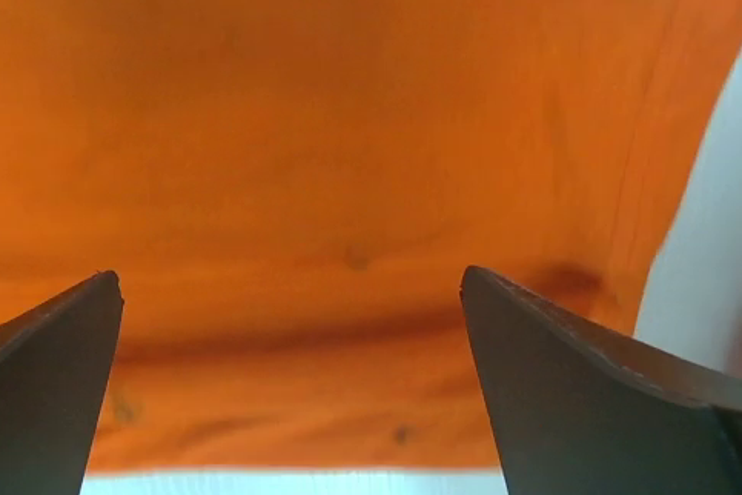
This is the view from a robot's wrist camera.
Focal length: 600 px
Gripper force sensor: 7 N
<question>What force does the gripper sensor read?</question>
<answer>7 N</answer>
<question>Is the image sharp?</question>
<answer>No, it's quite blurry.</answer>
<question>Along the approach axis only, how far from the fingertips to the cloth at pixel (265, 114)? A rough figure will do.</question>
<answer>about 0.07 meters</answer>
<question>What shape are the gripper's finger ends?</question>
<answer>Tapered, with rounded tips.</answer>
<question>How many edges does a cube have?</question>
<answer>12</answer>
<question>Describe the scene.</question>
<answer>An orange, fabric-like sheet with creases and a few dark spots fills most of the view. It lies against a pale surface that shows along the bottom and right. Two dark gripper fingers reach in from the lower left and lower right.</answer>
